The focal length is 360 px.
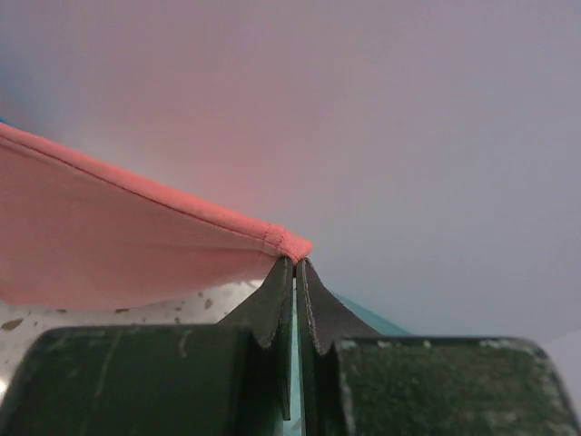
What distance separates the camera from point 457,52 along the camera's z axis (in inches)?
13.79

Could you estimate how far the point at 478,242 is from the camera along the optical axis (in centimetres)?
46.7

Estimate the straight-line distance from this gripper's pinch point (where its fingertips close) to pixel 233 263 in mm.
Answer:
28

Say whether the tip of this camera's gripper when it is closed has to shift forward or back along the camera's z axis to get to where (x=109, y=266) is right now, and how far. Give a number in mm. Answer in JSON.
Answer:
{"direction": "forward", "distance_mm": 32}

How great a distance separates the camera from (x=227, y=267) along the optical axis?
160 mm

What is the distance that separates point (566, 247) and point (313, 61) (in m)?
0.37

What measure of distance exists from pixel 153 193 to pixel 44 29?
0.54 meters

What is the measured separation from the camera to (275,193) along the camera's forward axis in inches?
21.45

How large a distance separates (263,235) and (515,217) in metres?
0.40

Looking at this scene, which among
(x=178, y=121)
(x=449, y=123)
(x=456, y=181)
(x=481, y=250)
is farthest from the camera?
(x=178, y=121)

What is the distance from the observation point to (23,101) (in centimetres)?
63.4

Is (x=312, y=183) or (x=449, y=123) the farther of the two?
(x=312, y=183)

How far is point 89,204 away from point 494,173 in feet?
1.32

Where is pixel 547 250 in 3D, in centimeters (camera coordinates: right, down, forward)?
(30.8, 3.3, 43.5)

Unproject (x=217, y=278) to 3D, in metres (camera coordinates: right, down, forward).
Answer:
(-0.037, 0.025, 0.166)

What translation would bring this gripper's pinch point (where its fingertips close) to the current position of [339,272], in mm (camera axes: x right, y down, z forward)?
(71, 63, 453)

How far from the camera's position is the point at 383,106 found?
16.02 inches

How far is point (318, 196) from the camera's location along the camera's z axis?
0.52 metres

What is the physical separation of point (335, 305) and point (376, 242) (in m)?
0.45

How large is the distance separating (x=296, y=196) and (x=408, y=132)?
7.48 inches

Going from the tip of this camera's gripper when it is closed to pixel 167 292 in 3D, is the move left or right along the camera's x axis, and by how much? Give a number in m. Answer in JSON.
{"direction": "left", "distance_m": 0.065}

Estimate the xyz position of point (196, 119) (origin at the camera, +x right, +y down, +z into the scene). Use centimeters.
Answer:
(-14.6, -15.0, 51.3)

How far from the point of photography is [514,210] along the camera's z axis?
1.383 ft

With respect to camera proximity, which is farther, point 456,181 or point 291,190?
point 291,190

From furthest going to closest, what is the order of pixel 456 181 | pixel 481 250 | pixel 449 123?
1. pixel 481 250
2. pixel 456 181
3. pixel 449 123

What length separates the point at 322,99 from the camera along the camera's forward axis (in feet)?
1.40

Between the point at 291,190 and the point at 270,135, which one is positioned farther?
the point at 291,190
